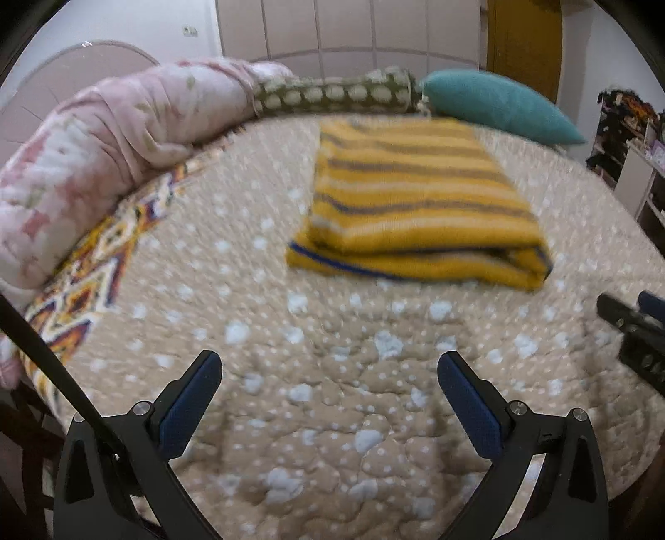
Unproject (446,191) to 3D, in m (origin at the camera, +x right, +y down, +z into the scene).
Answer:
(0.088, -0.067, 0.174)

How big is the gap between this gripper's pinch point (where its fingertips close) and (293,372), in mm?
28

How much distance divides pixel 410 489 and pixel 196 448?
11.0 cm

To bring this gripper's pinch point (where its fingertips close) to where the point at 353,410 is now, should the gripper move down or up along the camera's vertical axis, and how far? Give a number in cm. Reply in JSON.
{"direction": "down", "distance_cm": 3.2}

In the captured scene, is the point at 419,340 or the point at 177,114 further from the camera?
the point at 177,114

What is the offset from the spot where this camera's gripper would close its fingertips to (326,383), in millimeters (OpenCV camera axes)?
(-2, 22, -1)

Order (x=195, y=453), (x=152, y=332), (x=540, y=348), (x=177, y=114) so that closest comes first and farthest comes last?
1. (x=195, y=453)
2. (x=540, y=348)
3. (x=152, y=332)
4. (x=177, y=114)

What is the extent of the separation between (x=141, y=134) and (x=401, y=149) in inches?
16.89

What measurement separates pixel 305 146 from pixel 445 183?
10.90 inches

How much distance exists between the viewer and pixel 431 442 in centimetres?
10.2

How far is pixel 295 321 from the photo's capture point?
0.161m

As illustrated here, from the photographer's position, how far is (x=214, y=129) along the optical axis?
1.640 ft

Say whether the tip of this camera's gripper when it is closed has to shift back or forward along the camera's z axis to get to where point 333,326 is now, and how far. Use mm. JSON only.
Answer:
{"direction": "forward", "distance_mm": 25}

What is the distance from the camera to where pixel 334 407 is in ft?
0.394

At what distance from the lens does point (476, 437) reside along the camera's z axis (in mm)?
67

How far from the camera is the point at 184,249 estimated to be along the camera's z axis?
22.3 centimetres

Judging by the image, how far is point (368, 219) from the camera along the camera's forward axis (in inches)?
6.78

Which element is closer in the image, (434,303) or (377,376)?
(377,376)

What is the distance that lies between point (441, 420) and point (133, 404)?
0.182 meters

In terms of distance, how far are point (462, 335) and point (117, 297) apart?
28.3cm

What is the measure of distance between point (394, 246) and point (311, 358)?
0.290 ft

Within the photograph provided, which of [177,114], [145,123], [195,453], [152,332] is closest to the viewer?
[195,453]

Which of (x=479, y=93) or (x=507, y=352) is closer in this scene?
(x=507, y=352)

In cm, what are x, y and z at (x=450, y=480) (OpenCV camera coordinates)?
(5.9, 9.9, 8.6)

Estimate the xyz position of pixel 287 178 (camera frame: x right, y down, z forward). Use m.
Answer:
(-0.054, -0.124, 0.298)

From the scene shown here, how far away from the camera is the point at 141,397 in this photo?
0.378 ft

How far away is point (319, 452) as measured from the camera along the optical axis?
103mm
